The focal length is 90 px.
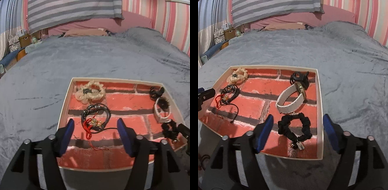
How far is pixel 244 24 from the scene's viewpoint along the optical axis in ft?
3.859

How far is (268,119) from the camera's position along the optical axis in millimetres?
101

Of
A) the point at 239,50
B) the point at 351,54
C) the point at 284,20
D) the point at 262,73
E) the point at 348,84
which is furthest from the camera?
the point at 284,20

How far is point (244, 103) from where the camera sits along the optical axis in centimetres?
21.4

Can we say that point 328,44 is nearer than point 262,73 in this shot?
No

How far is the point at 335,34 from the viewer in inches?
29.57

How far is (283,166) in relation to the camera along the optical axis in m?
0.123

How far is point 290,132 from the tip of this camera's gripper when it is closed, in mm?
46

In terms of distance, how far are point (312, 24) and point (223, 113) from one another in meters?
1.677

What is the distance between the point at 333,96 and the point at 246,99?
23.6 cm

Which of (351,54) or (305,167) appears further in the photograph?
(351,54)

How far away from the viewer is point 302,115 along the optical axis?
0.181 meters

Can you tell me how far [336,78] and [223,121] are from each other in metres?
0.369

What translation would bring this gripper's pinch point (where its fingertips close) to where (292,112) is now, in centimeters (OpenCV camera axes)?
(-0.8, 0.5, 6.6)

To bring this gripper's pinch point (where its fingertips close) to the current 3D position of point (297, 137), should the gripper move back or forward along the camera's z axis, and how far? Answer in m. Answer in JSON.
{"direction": "forward", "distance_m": 0.032}

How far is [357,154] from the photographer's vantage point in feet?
0.387

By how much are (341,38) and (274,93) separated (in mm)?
797

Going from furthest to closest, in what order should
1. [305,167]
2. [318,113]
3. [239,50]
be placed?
[239,50]
[318,113]
[305,167]

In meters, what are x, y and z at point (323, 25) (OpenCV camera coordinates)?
(0.473, -1.097, 1.060)

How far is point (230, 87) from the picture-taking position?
0.235 meters

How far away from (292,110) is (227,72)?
0.294 meters

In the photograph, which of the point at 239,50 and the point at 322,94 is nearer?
the point at 322,94

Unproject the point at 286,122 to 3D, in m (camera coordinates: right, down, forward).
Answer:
(-0.013, 0.053, 0.169)

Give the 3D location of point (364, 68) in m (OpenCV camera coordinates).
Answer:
(0.323, -0.119, 0.303)

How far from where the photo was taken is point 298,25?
3.732 feet

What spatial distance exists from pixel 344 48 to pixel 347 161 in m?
0.682

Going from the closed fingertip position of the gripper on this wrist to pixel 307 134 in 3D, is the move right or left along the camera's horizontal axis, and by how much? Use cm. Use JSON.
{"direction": "right", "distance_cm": 1.9}
